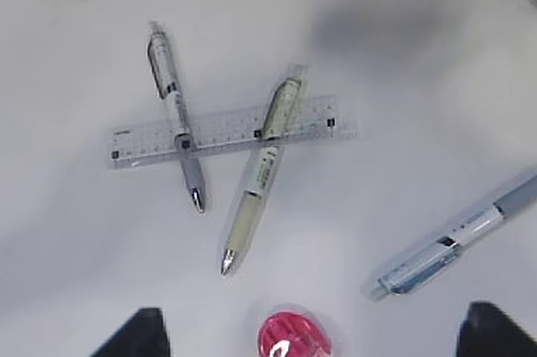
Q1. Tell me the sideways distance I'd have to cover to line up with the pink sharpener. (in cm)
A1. Left by 0.6 cm.

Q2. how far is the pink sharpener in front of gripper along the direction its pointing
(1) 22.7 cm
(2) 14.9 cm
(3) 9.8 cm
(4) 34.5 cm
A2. 1

